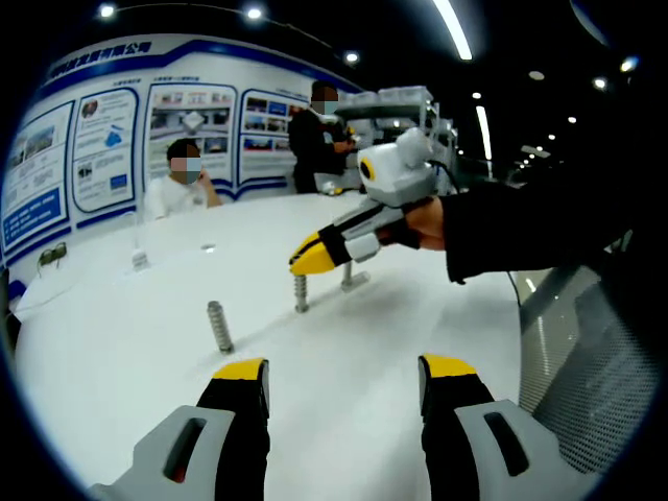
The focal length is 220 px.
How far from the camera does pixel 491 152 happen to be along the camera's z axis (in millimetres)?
3774

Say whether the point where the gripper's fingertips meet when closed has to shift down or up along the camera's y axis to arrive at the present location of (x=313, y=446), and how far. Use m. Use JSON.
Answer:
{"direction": "down", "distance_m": 0.075}

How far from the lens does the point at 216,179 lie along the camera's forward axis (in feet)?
6.187

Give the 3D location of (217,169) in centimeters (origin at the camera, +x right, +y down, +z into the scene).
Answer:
(-122.3, -86.8, 185.2)

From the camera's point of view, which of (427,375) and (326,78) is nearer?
(427,375)

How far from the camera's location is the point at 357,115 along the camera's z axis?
2753 mm

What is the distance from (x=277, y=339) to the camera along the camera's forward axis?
217mm

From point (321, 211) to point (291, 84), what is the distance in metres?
2.347

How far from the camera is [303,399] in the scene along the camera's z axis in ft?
0.499

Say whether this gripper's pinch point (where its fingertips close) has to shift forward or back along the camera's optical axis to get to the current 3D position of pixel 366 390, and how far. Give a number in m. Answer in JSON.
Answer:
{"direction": "forward", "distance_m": 0.048}

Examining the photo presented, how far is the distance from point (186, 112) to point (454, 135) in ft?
12.456

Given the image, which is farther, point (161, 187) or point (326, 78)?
point (326, 78)

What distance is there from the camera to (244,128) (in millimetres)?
1897

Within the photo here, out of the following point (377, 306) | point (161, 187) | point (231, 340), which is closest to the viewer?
point (231, 340)

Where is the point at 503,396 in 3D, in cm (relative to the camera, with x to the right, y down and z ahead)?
(15.7, 13.4, 13.6)

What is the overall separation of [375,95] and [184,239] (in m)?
2.769

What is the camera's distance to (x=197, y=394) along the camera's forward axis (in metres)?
0.134

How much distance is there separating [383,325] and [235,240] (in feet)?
1.356

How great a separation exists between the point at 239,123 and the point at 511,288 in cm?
249.2

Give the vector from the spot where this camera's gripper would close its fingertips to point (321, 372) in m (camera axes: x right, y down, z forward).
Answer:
(-0.020, 0.047, 0.067)

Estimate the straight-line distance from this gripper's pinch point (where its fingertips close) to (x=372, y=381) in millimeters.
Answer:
83

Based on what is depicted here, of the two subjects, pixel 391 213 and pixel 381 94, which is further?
pixel 381 94

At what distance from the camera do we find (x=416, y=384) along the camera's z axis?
0.551ft

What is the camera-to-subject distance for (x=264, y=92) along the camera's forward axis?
1874 millimetres

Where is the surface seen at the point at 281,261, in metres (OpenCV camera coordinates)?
(-0.109, 0.009, 0.402)

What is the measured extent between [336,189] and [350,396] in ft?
4.229

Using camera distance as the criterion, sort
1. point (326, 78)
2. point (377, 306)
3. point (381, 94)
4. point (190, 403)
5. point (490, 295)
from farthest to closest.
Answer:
point (326, 78)
point (381, 94)
point (490, 295)
point (377, 306)
point (190, 403)
